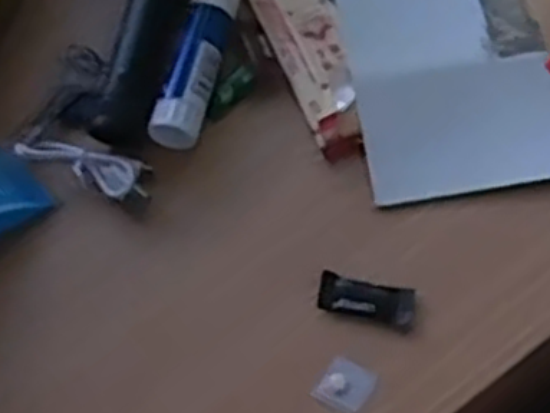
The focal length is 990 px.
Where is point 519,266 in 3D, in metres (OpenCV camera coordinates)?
(0.111, 0.027, 0.451)

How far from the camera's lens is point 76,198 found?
0.484 m

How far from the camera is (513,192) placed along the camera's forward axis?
0.467 m

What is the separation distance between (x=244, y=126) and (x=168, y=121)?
42 mm

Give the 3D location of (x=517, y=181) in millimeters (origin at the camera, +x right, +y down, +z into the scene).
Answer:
(115, -12, 468)

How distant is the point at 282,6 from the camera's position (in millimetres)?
518

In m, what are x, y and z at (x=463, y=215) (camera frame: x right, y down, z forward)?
(0.088, 0.004, 0.465)

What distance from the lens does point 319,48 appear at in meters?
0.503

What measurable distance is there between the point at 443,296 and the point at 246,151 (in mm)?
119

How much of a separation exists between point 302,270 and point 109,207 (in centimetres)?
9.8

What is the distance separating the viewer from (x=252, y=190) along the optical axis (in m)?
0.481

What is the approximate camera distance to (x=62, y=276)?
0.465 meters

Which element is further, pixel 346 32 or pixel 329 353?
pixel 346 32

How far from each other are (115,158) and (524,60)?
20.7cm

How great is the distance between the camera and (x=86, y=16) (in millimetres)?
530

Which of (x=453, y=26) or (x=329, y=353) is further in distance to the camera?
(x=453, y=26)

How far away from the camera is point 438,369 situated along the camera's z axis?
44.4 centimetres

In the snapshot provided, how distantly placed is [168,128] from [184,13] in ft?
0.211

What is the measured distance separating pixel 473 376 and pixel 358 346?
52 mm

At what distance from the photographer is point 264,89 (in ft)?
1.648

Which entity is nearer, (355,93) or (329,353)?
(329,353)
